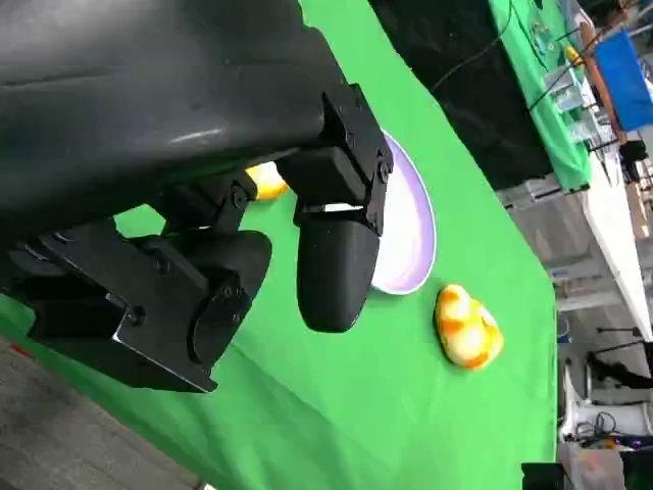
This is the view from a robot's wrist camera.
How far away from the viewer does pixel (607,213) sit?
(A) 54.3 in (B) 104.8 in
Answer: A
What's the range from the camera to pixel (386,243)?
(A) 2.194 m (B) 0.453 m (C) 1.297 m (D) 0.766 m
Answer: B
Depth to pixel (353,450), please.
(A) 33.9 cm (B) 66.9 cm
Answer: A
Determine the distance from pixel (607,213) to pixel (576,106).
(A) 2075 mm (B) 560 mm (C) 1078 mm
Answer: B
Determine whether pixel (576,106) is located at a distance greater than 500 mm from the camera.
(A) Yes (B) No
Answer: A
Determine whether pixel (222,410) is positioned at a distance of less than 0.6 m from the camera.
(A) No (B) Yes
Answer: B
